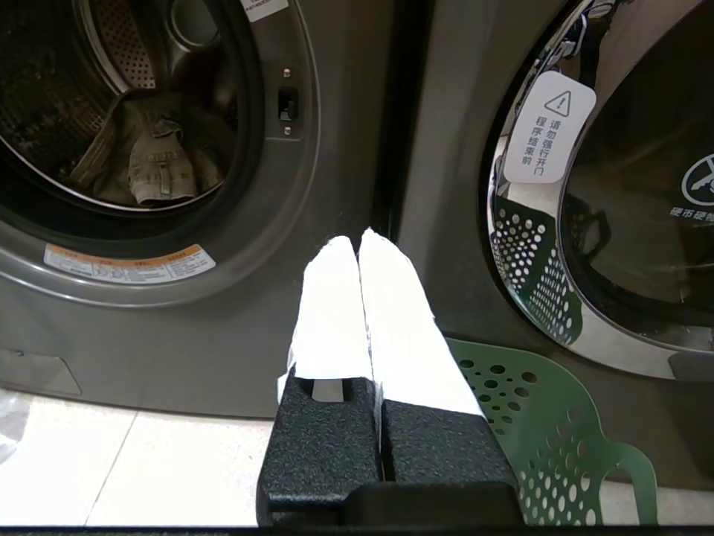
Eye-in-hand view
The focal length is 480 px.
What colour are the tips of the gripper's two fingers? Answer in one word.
White
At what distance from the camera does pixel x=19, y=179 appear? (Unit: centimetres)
62.0cm
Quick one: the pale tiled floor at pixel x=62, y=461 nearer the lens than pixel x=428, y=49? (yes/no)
No
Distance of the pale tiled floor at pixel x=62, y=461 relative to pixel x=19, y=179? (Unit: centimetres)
46.0cm
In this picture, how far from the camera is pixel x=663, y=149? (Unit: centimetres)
43.1cm
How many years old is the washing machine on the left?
I can't tell the machine's age from the photo.
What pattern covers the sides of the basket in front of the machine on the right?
It is covered in a pattern of small rounded holes.
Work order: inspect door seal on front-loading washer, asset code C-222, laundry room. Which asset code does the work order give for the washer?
The work order gives the asset code C-222.
